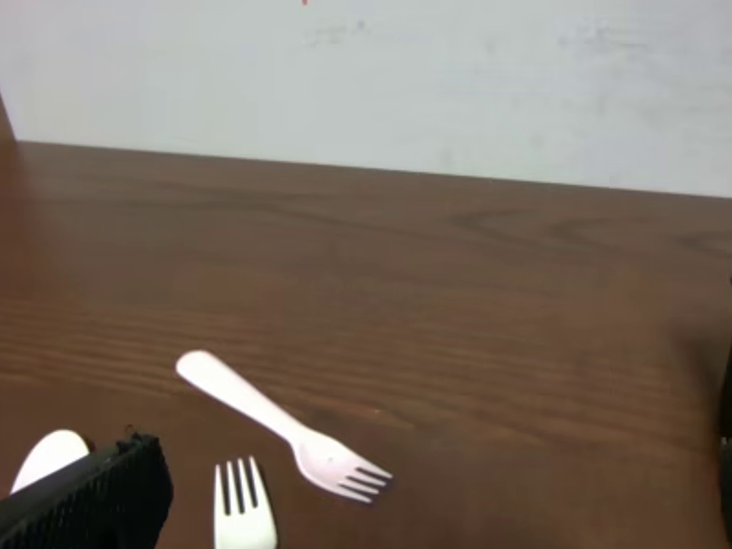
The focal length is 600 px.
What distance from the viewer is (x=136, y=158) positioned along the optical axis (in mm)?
660

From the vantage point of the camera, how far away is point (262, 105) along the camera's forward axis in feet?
2.04

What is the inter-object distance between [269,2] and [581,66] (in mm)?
297

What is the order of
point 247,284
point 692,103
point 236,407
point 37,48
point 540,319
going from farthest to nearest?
point 37,48, point 692,103, point 247,284, point 540,319, point 236,407

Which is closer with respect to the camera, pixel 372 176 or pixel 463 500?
pixel 463 500

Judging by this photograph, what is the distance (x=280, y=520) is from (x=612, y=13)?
0.48 metres

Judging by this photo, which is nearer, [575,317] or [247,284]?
[575,317]

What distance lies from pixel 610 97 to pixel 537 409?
34.2 centimetres

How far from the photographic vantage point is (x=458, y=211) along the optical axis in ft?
1.78

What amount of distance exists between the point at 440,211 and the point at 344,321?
0.594ft

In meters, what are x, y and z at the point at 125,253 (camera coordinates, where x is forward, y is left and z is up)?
(0.494, 0.188, 0.017)

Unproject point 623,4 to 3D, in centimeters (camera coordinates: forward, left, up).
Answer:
(48.9, -22.5, 23.7)

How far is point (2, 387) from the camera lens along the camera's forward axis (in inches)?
14.55

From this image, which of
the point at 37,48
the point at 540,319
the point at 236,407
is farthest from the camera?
the point at 37,48

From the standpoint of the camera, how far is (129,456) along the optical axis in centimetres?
9.2

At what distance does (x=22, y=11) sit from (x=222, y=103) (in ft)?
0.69

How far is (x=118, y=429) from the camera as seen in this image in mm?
337

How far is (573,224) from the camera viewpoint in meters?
0.52

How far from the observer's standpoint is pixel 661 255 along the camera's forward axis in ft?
1.54

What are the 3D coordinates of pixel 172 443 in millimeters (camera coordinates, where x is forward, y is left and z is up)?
(327, 100, -88)

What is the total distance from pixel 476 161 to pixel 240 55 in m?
0.26

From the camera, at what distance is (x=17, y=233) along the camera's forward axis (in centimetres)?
52.7

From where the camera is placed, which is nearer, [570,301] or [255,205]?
[570,301]
